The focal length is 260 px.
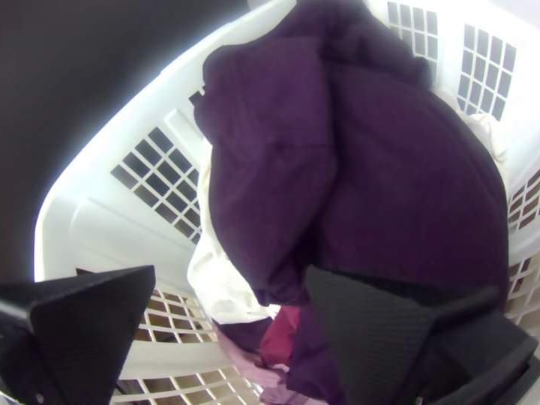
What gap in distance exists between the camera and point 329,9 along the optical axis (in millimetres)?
253

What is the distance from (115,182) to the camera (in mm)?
266

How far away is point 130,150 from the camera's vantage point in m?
0.262

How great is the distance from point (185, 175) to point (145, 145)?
7.2 centimetres

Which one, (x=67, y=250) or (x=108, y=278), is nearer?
(x=108, y=278)

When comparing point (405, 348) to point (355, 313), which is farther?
point (355, 313)

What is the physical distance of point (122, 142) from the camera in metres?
0.252

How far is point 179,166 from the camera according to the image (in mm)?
314

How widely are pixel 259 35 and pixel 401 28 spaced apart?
0.217 meters

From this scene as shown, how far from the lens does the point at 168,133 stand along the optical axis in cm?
28.3

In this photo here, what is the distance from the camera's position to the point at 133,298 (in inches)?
3.14

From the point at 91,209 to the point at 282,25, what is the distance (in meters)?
0.316

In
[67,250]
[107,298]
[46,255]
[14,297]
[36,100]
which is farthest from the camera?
[36,100]

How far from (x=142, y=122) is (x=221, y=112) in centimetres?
12.9

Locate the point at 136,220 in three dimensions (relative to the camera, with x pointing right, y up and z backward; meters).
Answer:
(-0.170, -0.022, -0.298)

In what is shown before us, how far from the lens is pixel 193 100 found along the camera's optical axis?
28.1 cm

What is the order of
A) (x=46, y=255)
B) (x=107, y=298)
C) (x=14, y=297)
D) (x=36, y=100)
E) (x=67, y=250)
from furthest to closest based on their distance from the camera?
1. (x=36, y=100)
2. (x=67, y=250)
3. (x=46, y=255)
4. (x=107, y=298)
5. (x=14, y=297)

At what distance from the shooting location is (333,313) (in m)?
0.089

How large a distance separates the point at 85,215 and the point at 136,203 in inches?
2.66

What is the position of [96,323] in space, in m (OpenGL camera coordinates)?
(-0.049, -0.036, -0.057)

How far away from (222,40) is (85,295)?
0.305 metres

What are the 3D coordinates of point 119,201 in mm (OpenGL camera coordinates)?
(-181, 2, -277)

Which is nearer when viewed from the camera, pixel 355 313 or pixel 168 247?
pixel 355 313
